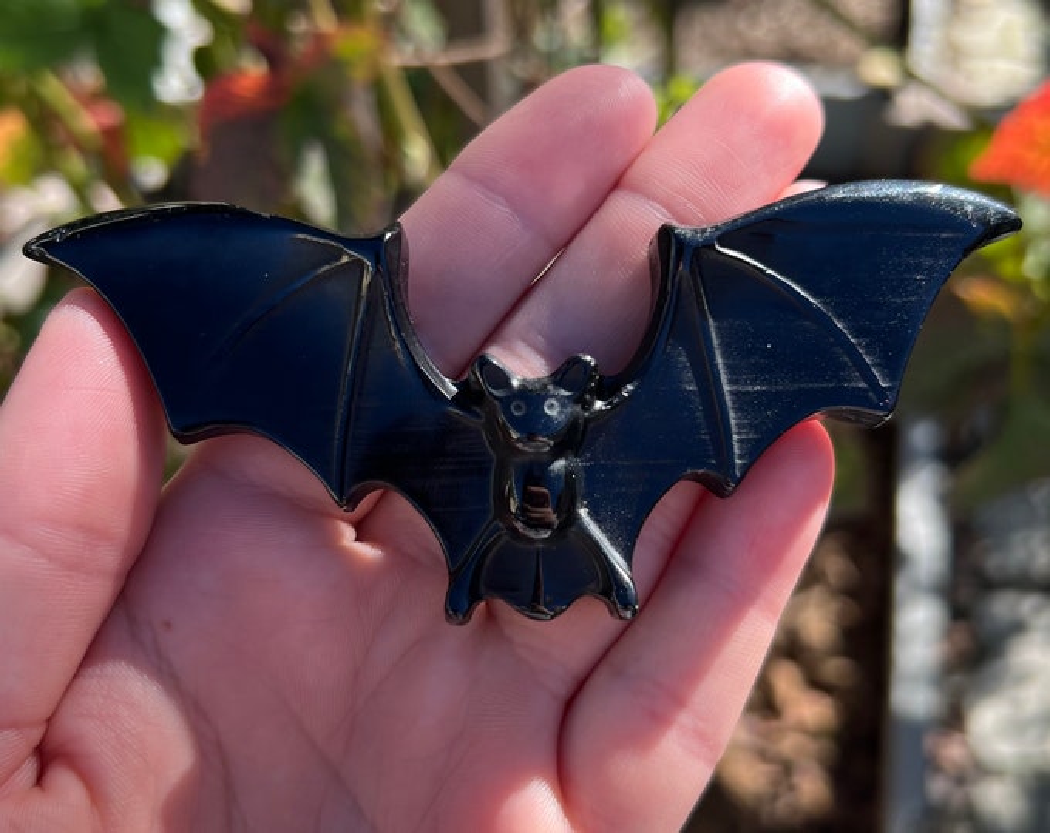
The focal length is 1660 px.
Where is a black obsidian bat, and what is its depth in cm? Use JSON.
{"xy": [505, 429], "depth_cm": 17.4}
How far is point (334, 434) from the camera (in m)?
0.18
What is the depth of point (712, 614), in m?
0.18
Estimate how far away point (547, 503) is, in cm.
17.5
